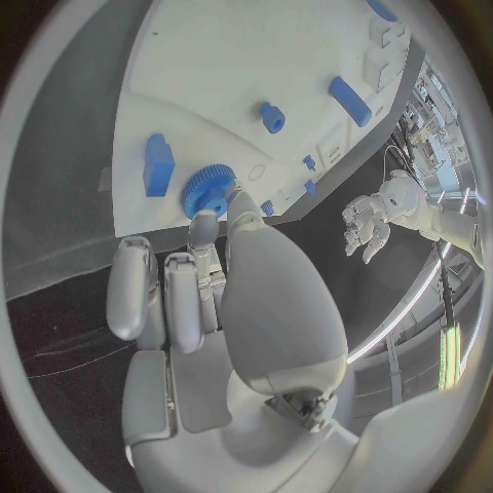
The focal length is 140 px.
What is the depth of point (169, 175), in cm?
6.6
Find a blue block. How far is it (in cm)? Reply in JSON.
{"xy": [156, 165], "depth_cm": 5.7}
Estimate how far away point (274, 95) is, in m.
0.07
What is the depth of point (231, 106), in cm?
6.5
